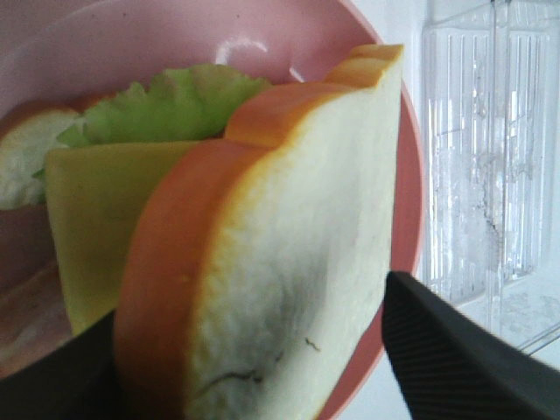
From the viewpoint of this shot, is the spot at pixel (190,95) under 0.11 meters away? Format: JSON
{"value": false}

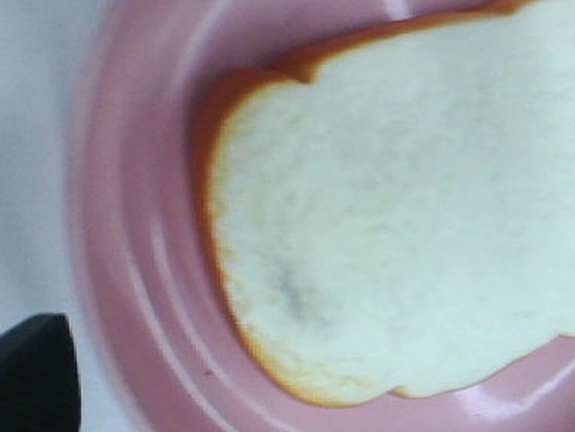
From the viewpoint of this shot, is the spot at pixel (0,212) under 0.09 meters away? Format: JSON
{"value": false}

